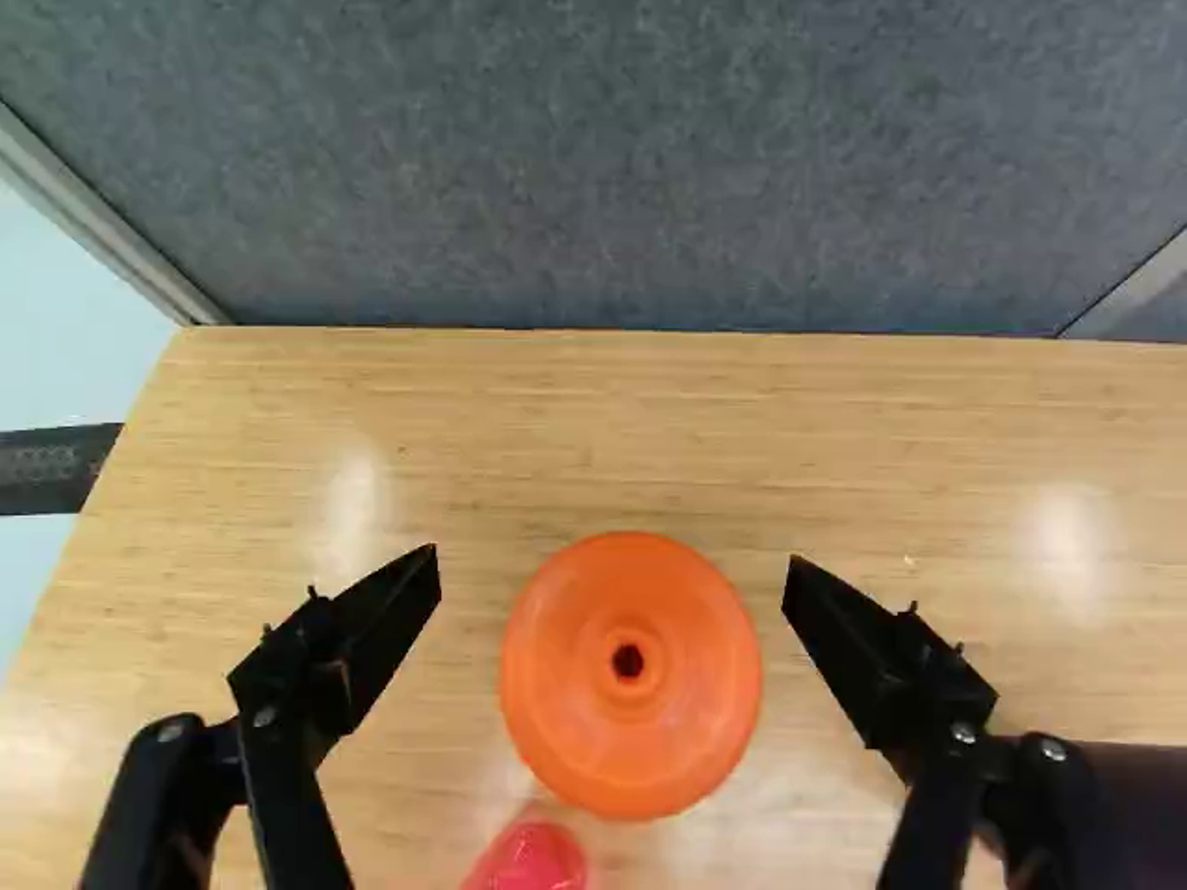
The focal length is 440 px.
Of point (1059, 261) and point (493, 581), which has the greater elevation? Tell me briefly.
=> It's point (1059, 261).
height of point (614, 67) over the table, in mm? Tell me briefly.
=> It's 187 millimetres up.
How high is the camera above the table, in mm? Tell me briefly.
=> It's 323 millimetres up.
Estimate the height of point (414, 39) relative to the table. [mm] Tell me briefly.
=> It's 204 millimetres up.
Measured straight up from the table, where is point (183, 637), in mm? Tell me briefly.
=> Its height is 0 millimetres.
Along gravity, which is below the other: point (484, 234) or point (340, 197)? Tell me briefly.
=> Point (484, 234) is lower.
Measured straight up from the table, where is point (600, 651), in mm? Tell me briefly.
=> Its height is 209 millimetres.
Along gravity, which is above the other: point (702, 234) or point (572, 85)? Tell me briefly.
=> Point (572, 85) is higher.
